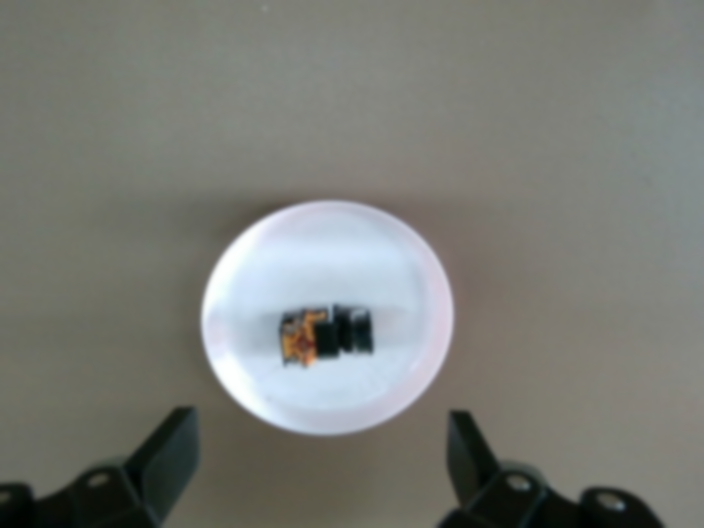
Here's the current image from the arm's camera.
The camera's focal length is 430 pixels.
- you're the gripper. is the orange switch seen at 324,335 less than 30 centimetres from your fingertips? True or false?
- True
